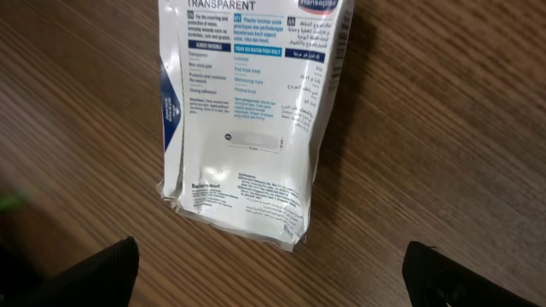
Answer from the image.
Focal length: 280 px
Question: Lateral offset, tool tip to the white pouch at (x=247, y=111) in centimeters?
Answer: left by 1.0 centimeters

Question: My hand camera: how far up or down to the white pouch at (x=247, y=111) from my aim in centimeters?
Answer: up by 3.8 centimeters

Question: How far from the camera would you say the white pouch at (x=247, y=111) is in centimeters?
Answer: 11.9 centimeters

